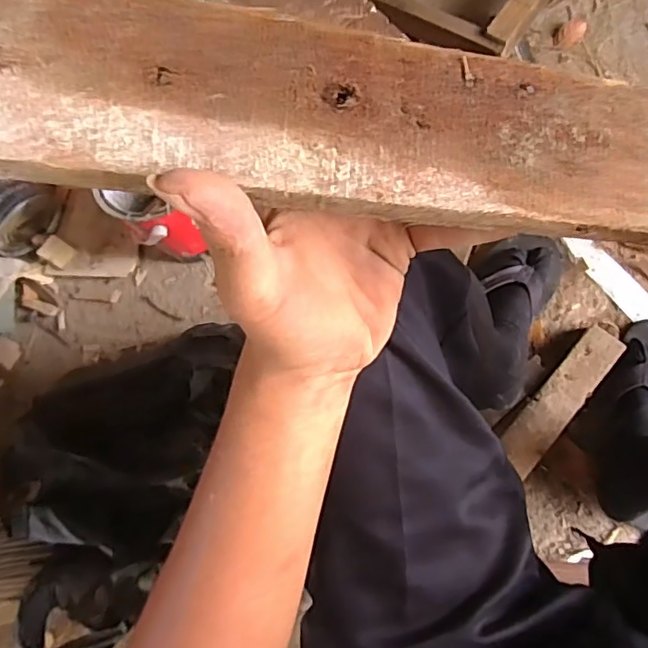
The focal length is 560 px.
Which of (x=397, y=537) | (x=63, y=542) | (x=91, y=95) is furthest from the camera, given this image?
(x=63, y=542)

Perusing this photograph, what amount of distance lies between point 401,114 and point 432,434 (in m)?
0.225

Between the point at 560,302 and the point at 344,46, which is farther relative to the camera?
the point at 560,302

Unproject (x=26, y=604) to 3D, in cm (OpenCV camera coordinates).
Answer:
(-30.6, 29.3, 69.9)

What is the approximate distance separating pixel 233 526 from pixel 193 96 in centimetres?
19.7

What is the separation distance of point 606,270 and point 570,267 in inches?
2.11

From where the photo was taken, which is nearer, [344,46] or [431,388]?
[344,46]

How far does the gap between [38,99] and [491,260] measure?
2.198 feet

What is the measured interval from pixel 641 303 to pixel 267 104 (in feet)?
2.444

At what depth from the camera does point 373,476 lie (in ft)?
1.118

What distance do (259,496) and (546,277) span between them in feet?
1.923

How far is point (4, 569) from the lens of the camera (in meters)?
0.696

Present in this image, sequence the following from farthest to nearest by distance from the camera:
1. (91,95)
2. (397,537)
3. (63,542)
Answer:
(63,542), (397,537), (91,95)

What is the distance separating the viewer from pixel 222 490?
282 mm

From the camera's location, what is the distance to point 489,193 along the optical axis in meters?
0.188

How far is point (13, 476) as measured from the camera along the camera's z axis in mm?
901

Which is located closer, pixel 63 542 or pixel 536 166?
pixel 536 166

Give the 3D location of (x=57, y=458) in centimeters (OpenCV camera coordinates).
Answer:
(-29.3, 14.6, 72.1)

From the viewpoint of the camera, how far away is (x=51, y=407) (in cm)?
72.1

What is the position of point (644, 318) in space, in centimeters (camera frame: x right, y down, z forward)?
(46.7, -0.8, 74.0)

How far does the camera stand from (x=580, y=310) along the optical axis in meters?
0.757

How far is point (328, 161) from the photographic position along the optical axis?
182 millimetres

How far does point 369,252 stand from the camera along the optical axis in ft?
0.840
